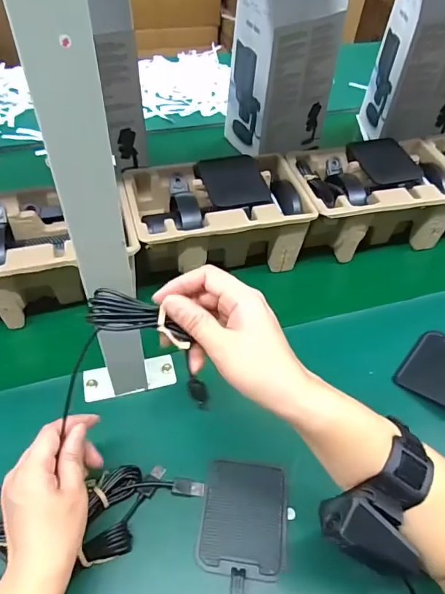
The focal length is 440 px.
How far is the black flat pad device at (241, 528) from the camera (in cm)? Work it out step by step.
Endpoints: (245, 462), (245, 578)
Real span ≈ 10.8 cm
Apparent span = 578 - 462 = 116 px
Distance from the camera = focal length × real span / apparent span = 440 × 10.8 / 116 = 41.0 cm
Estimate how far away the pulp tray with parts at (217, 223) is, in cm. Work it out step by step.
Endpoints: (133, 226), (317, 211)
Real span ≈ 25.5 cm
Apparent span = √((317 - 133)² + (226 - 211)²) = 185 px
Distance from the camera = focal length × real span / apparent span = 440 × 25.5 / 185 = 60.6 cm
